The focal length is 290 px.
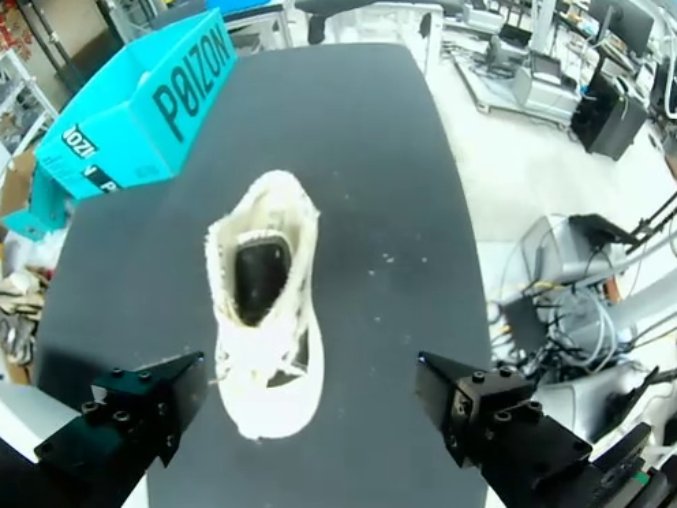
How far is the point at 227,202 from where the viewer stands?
0.355m

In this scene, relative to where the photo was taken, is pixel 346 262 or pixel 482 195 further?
pixel 482 195

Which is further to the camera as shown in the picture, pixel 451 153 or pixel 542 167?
pixel 542 167

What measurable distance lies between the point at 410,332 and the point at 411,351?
19 millimetres

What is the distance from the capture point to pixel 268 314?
19.8cm

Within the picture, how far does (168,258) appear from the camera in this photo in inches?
12.79

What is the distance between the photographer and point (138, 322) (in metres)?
0.288

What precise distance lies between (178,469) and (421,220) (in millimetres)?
394

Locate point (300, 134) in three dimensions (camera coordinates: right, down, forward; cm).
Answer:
(-5.3, -17.8, 40.2)

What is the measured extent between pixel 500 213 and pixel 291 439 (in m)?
1.243

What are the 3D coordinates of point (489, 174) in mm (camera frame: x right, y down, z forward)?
(748, -389, 1246)

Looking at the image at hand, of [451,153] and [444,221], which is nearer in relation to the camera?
[444,221]

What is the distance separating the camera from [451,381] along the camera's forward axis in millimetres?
80

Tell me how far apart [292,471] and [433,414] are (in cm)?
20.7

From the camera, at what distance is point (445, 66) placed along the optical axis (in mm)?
1722

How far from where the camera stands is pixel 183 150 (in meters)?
0.394

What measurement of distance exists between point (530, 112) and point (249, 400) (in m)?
2.051

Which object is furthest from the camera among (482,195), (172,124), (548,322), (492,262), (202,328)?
(482,195)

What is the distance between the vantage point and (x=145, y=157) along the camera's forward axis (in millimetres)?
336

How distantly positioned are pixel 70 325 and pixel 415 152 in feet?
1.900

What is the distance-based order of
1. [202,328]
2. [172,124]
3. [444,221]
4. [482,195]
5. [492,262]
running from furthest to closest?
[482,195], [492,262], [172,124], [444,221], [202,328]

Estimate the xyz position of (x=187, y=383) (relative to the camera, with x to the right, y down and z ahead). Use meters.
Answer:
(-0.048, 0.042, 0.077)

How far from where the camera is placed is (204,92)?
16.98 inches
